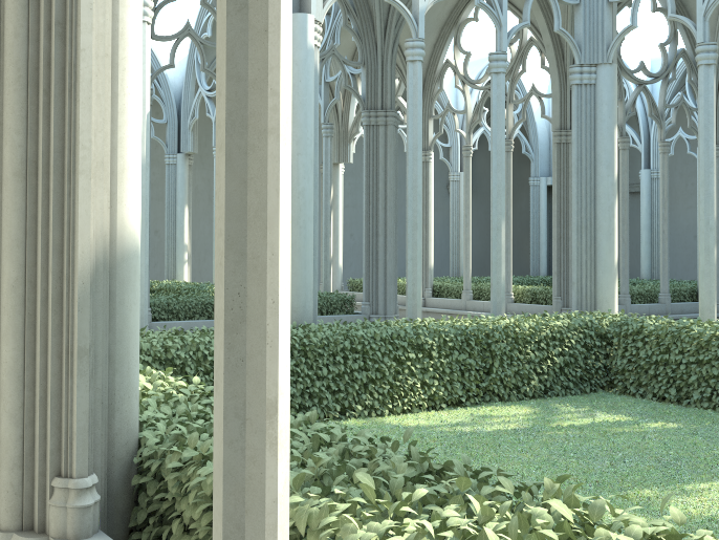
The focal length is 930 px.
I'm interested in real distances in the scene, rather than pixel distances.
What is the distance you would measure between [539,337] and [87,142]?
296 inches

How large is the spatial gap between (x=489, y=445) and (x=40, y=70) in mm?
5349

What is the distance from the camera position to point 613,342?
10830 millimetres

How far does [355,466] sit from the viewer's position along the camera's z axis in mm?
3336

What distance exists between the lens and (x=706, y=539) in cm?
243

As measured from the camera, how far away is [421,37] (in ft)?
34.4

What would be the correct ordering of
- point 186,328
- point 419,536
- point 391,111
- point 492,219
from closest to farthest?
point 419,536 → point 492,219 → point 186,328 → point 391,111

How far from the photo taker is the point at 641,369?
10.6m

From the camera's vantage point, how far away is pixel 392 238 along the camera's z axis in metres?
15.8

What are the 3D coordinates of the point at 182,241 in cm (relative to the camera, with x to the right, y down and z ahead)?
(-436, -70, 2270)

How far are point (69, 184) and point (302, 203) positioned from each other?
5986mm

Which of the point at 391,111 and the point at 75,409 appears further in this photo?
the point at 391,111

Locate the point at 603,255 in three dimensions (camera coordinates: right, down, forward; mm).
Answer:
(3076, -192, 12034)

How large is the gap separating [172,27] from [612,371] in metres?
17.6

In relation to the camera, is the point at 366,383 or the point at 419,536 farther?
the point at 366,383

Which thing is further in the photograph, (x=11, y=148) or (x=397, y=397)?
(x=397, y=397)

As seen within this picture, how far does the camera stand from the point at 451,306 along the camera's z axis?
21.5 metres

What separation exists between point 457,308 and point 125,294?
17.9 metres

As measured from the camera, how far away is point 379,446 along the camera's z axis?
12.0 feet

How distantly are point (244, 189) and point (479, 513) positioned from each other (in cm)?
110

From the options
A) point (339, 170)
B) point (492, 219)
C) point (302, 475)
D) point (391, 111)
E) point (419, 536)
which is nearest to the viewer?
point (419, 536)

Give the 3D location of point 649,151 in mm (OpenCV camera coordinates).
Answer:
(8375, -3448, 27500)

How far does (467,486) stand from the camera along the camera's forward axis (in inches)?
113
